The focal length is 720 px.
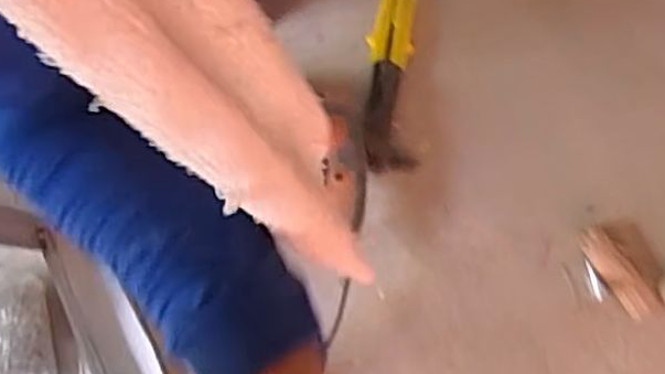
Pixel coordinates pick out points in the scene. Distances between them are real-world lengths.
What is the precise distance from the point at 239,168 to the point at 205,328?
0.09 m

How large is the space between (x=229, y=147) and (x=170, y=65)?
50 millimetres

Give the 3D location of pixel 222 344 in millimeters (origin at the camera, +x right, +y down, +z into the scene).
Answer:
(-51, 74, 353)

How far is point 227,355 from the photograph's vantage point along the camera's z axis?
351mm

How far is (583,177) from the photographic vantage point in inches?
36.36

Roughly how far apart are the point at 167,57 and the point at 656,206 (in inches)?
31.55

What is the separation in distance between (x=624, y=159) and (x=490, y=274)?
0.783 ft

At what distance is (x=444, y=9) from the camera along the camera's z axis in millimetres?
957

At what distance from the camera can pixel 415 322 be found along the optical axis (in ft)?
2.99

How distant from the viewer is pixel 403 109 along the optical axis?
94.7 cm

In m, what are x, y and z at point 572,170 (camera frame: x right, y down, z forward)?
(0.317, -0.021, 0.926)

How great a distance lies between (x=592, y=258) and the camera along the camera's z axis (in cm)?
87.9

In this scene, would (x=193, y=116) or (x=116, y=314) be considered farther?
(x=116, y=314)

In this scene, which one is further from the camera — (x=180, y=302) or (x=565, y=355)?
(x=565, y=355)

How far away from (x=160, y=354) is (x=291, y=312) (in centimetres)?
60.2

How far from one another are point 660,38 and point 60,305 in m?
0.86

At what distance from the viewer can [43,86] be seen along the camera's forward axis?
0.35 m

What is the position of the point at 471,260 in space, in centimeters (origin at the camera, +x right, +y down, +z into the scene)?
(17.6, 9.3, 90.7)

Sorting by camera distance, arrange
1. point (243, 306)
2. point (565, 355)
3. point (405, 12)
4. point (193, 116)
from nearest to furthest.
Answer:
1. point (193, 116)
2. point (243, 306)
3. point (565, 355)
4. point (405, 12)

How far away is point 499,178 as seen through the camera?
0.93 meters

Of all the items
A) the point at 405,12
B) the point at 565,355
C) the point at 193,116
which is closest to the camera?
the point at 193,116

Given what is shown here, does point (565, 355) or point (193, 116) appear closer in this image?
point (193, 116)

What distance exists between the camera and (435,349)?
0.90 metres
